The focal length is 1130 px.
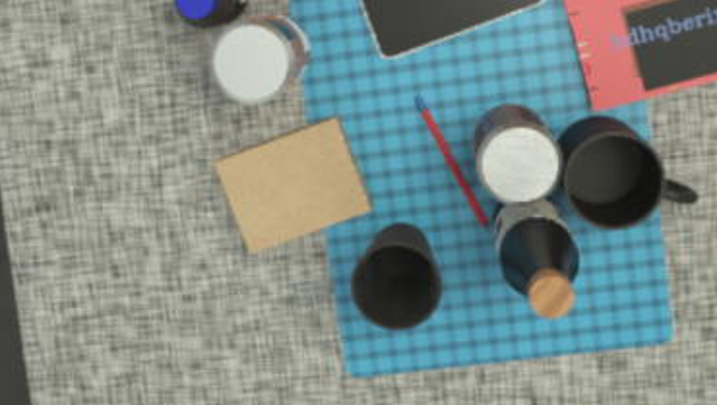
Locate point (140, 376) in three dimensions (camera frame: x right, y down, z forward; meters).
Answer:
(-0.204, 0.162, 1.065)

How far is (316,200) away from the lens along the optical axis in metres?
0.989

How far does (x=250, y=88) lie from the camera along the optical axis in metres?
0.875

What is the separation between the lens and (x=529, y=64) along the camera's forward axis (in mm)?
977

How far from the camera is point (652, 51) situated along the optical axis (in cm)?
95.5

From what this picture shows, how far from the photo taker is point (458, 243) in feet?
3.330

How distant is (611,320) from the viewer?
1.020 meters

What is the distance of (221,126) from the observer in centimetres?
100.9

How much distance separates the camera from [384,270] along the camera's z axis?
102.0 cm

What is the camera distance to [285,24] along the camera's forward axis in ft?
3.025
